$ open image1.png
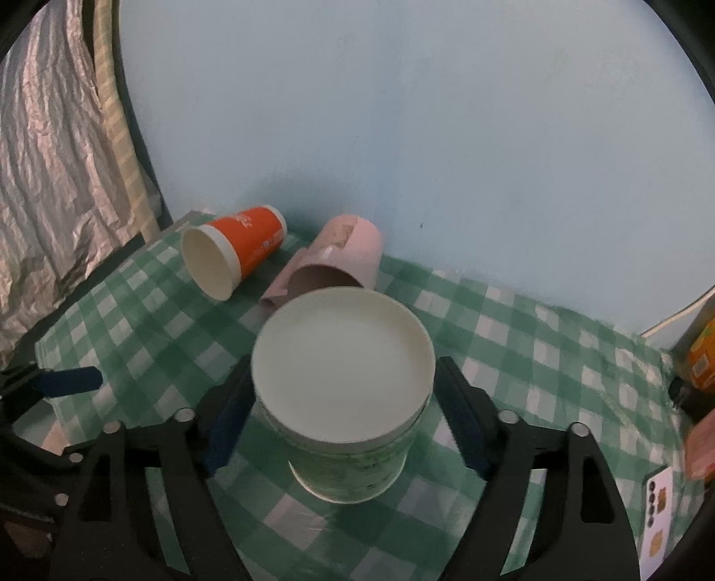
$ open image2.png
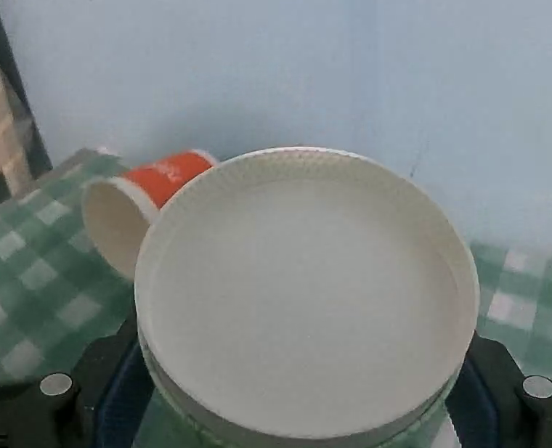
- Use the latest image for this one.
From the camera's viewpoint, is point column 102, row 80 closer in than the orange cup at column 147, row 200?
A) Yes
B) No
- B)
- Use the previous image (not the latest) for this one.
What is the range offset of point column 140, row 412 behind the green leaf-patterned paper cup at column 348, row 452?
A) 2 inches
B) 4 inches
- B)
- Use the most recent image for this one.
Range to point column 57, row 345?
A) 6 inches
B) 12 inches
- B)
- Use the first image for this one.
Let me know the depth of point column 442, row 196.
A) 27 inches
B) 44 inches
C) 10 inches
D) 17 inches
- C)
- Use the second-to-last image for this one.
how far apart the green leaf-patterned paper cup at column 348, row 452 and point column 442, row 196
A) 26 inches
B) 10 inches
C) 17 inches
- B)
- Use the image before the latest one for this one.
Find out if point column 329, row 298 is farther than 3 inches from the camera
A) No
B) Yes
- B)
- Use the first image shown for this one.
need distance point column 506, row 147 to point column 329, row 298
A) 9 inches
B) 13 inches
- A)
